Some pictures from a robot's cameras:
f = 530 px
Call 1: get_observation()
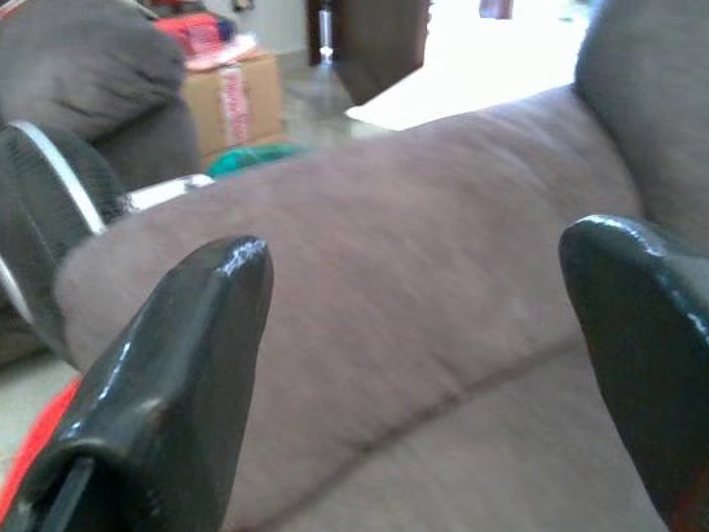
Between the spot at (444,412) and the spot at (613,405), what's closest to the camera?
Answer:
The spot at (613,405)
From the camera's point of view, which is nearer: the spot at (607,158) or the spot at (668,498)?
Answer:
The spot at (668,498)
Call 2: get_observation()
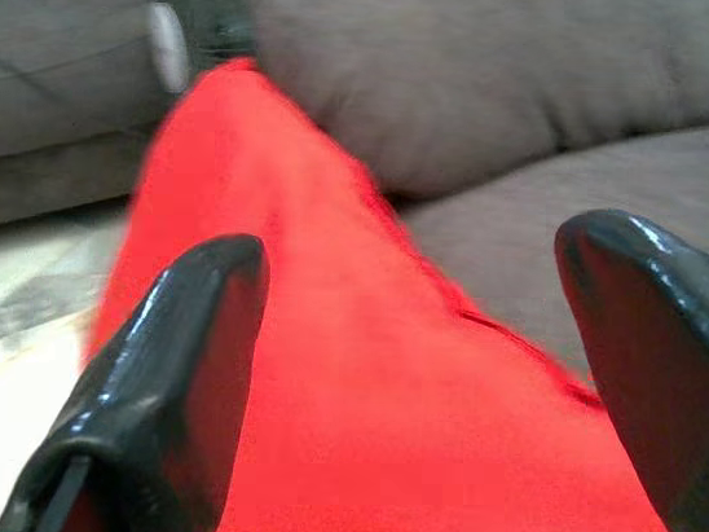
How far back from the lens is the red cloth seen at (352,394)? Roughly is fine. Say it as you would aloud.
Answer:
Nineteen centimetres
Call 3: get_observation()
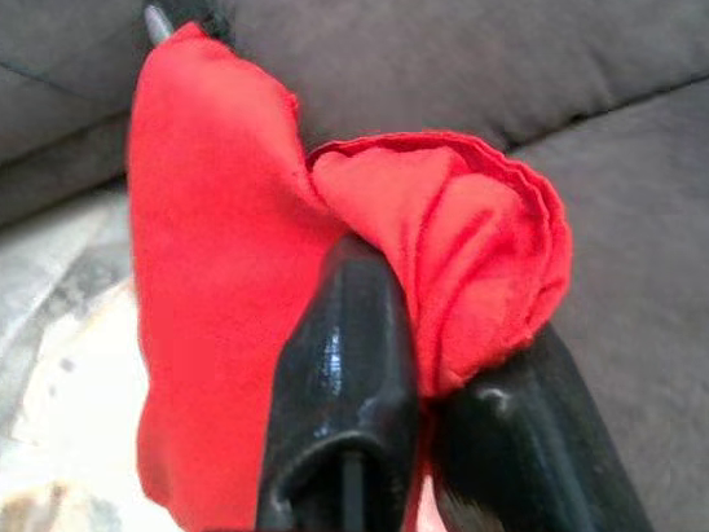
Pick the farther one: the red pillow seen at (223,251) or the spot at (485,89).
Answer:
The spot at (485,89)
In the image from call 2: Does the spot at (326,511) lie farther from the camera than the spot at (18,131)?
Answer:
No
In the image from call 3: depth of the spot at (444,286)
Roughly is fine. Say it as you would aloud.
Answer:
Six centimetres
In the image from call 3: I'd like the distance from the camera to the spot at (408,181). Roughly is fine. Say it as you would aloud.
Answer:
Seven centimetres
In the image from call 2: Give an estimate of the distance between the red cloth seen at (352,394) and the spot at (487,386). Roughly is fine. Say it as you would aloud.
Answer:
Five centimetres
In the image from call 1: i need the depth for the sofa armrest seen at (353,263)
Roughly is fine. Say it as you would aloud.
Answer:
Forty-two centimetres
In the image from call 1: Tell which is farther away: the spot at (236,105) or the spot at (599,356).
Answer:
The spot at (236,105)
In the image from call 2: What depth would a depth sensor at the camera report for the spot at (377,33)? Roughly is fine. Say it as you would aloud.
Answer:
Thirty-one centimetres
